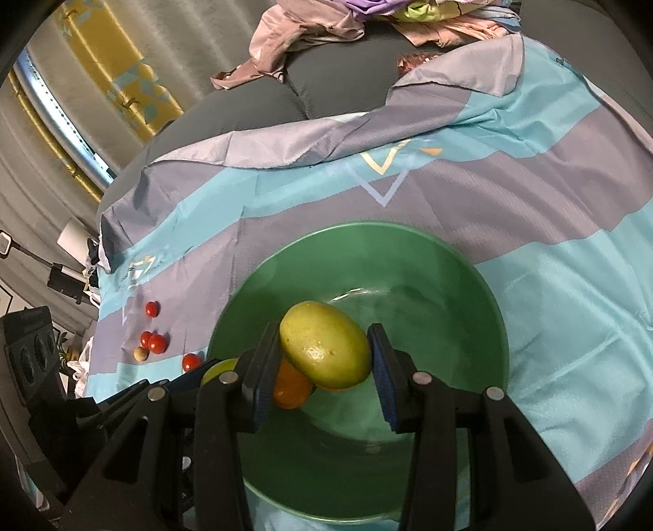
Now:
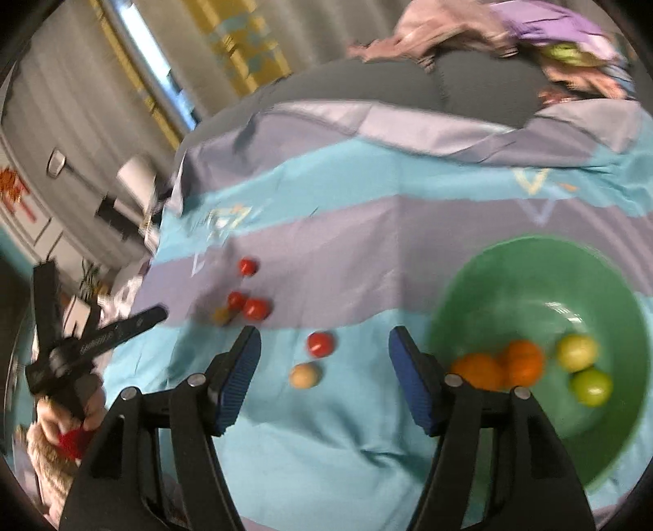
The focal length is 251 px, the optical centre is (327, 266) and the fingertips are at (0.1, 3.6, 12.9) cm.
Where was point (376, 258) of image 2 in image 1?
[224, 281]
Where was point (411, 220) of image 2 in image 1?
[252, 238]
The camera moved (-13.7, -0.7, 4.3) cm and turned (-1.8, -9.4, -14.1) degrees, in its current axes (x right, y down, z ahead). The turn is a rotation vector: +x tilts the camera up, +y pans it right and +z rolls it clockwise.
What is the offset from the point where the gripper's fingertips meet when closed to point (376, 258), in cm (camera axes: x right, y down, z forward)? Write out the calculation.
Same point in image 1: (224, 281)
Lens distortion: too large to triangulate
Depth by eye ≈ 27.3 cm
Right of the camera = (x - centre x) × depth / focal length = (376 - 327) × 27.3 / 251 = 5.3 cm
Down from the camera = (y - centre y) × depth / focal length = (258 - 266) × 27.3 / 251 = -0.9 cm
From the fingertips = (right, down, depth) - fingertips = (5.3, -0.9, 27.3) - (0.1, 3.6, 12.9) = (5.2, -4.5, 14.4) cm
Would the fingertips close on that exact spot? no
